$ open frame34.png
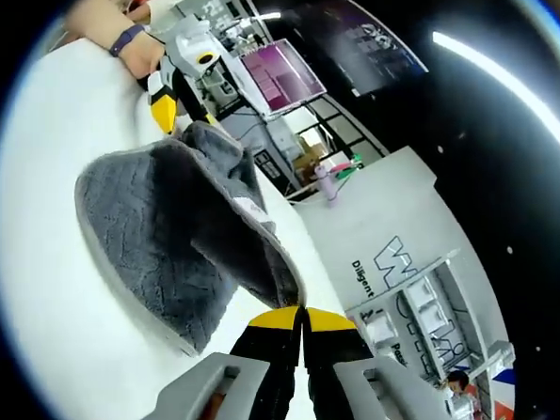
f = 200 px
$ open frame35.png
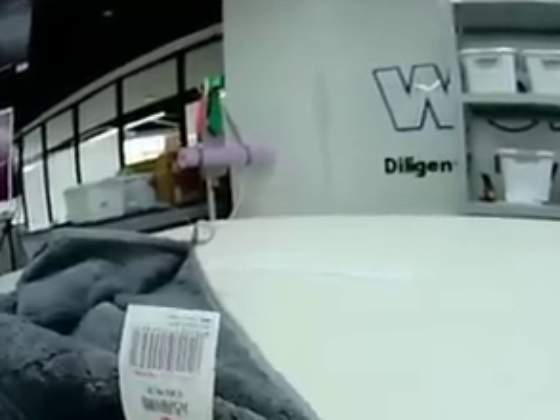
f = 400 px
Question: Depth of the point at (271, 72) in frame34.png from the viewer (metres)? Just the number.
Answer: 0.657

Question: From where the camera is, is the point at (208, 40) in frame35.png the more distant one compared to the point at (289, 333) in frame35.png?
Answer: yes

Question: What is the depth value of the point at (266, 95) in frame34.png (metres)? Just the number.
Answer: 0.664

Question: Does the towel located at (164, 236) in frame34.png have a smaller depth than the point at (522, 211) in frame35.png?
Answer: yes

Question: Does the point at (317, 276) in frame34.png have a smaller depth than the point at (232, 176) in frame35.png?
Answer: yes

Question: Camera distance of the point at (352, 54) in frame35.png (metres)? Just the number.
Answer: 2.742

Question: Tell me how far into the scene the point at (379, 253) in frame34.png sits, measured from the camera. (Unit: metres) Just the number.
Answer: 2.414

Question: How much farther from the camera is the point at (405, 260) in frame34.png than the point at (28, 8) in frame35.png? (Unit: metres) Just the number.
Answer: 1.532

